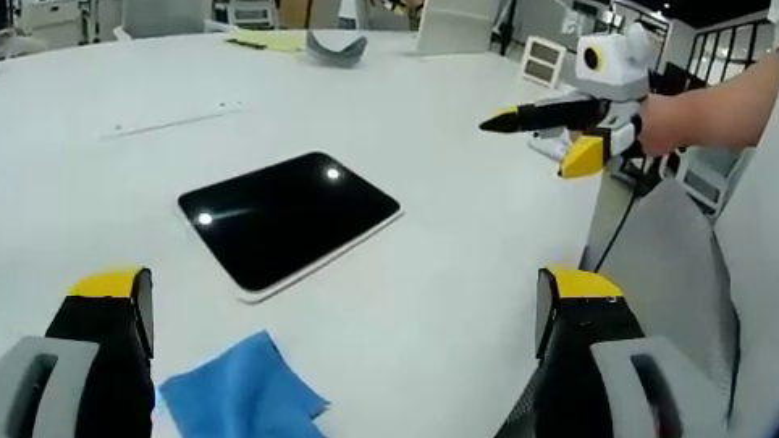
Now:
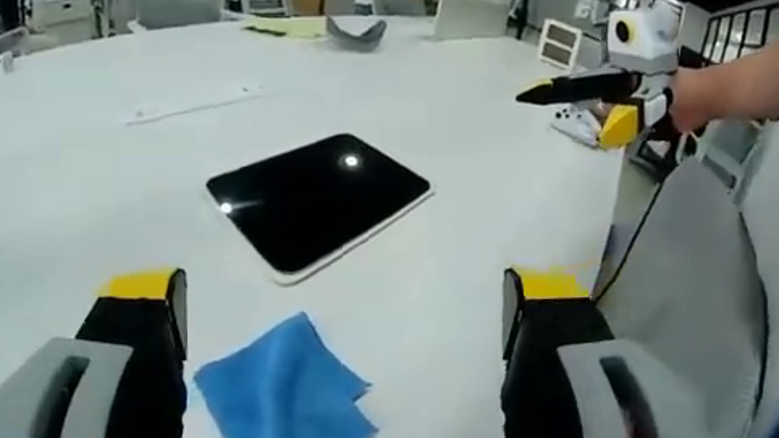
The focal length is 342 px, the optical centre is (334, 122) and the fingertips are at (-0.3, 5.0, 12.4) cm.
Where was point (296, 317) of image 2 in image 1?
[258, 335]
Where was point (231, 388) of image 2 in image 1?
[196, 402]
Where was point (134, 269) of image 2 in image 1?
[101, 269]
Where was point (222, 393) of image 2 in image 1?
[186, 406]
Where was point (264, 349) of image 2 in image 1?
[226, 366]
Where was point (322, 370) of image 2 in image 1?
[283, 388]
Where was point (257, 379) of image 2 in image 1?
[220, 394]
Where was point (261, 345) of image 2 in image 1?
[223, 360]
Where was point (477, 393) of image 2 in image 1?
[440, 414]
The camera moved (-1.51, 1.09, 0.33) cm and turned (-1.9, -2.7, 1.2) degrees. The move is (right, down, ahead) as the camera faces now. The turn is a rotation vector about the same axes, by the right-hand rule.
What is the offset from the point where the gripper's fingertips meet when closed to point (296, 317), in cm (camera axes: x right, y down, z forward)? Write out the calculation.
Same point in image 1: (258, 335)
Lens distortion: too large to triangulate
Depth ≈ 21.2 cm
Right of the camera ≈ -2.7 cm
Down from the camera ≈ 13.7 cm
From the fingertips = (right, down, depth) − fingertips = (-2.7, 13.7, 21.2) − (-0.3, 5.0, 12.4) = (-2.4, 8.7, 8.8) cm
Is that point where the fingertips would close? no
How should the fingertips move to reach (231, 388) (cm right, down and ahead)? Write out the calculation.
Same point in image 1: (196, 402)
Lens distortion: too large to triangulate
Depth ≈ 16.5 cm
Right of the camera ≈ -6.7 cm
Down from the camera ≈ 17.3 cm
From the fingertips = (right, down, depth) − fingertips = (-6.7, 17.3, 16.5) − (-0.3, 5.0, 12.4) = (-6.4, 12.3, 4.1) cm
Is that point where the fingertips would close? no
